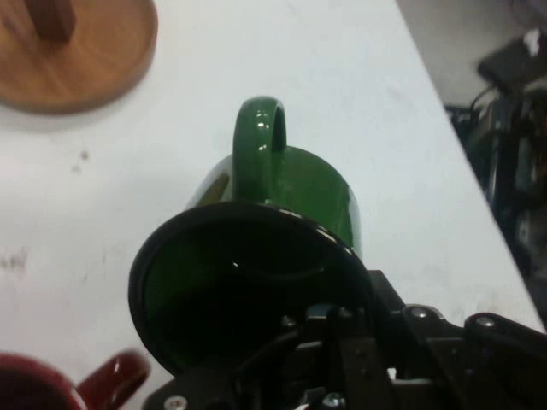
Is the spot at pixel x=449, y=79 further away from the camera than the spot at pixel x=179, y=147?
Answer:
yes
Guess how far the spot at pixel x=465, y=66 is from the lens. (in centimetres)
Answer:
121.0
What's the depth to the spot at pixel x=426, y=224 (centimetres)?
Answer:
36.2
For the log: distance between the spot at pixel x=449, y=79 and the spot at pixel x=465, y=66 (centimetres)?
Answer:
6.0
Camera-to-spot at pixel x=138, y=236 range (centimetres)?
Answer:
33.9
